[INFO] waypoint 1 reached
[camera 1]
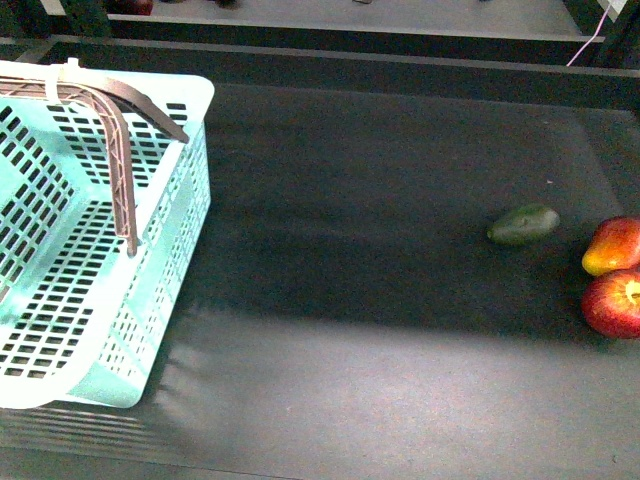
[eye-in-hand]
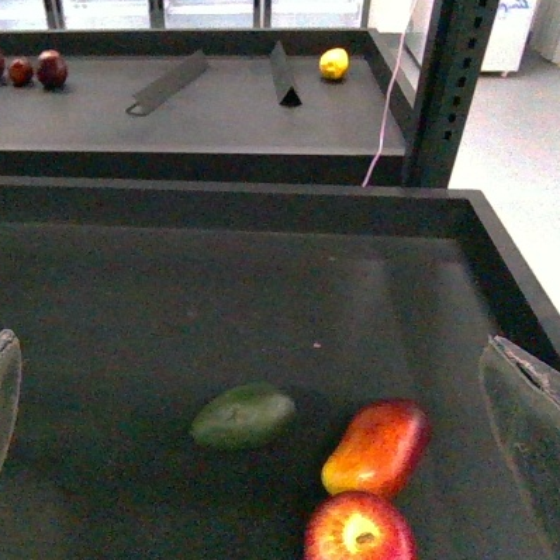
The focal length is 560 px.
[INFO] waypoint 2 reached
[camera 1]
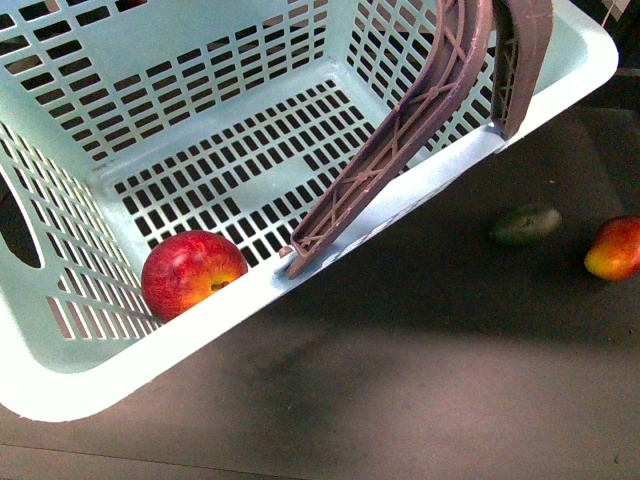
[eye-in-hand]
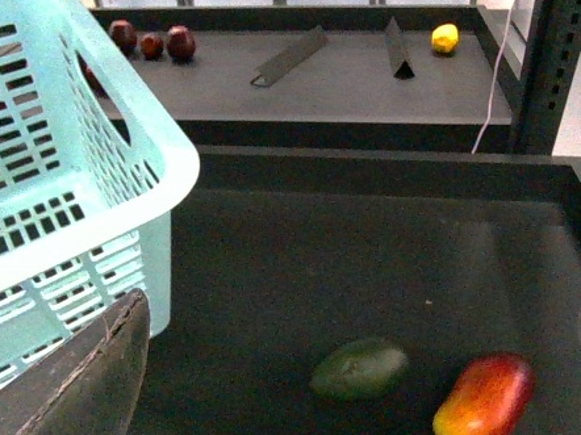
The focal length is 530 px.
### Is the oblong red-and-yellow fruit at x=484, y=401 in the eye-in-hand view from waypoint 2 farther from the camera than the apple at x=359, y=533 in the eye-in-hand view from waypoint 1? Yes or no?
yes

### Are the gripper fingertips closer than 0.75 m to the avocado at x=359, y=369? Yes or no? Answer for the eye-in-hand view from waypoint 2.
yes

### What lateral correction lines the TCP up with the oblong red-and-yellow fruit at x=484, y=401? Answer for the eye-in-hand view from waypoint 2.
right: 0.137 m

